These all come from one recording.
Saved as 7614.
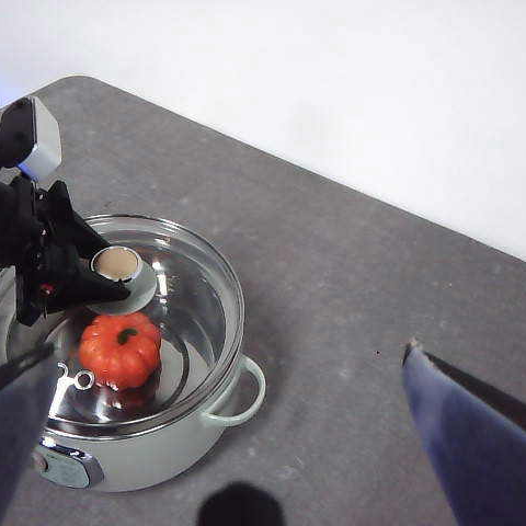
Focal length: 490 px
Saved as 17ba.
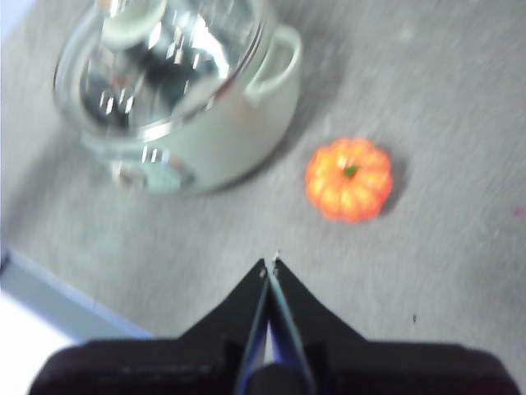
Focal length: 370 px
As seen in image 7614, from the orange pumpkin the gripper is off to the right.
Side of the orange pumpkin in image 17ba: right.
